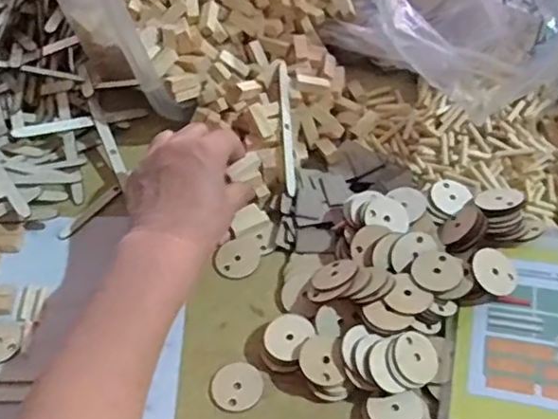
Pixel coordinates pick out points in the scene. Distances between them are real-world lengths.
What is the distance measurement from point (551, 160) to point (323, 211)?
0.193 meters

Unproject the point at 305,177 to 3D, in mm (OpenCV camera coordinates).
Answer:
(22, -26, 509)

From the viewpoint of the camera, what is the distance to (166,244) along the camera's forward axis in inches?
15.00

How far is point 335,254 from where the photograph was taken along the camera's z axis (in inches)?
18.19

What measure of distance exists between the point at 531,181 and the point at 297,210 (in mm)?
188

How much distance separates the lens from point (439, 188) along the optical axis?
48.4 cm

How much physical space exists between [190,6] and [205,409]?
1.155ft

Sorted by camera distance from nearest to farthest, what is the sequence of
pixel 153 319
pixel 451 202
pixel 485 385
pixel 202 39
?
pixel 153 319 → pixel 485 385 → pixel 451 202 → pixel 202 39

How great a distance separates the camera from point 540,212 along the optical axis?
481 millimetres

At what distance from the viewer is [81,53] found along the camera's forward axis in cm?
60.1

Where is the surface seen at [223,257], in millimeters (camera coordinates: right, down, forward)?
(-43, 37, 474)

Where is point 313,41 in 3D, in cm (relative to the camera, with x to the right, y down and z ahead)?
(3.2, -16.0, 59.8)

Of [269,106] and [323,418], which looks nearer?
[323,418]

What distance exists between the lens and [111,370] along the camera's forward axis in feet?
1.057

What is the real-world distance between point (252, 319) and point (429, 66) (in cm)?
24.5

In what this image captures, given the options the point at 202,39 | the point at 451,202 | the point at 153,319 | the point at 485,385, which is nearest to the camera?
the point at 153,319

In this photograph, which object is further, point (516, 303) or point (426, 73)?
point (426, 73)

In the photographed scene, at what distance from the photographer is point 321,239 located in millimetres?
473

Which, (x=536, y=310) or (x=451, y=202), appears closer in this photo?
(x=536, y=310)

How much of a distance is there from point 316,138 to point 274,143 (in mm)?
42

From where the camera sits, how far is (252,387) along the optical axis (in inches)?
16.00

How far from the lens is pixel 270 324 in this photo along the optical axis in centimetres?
42.1
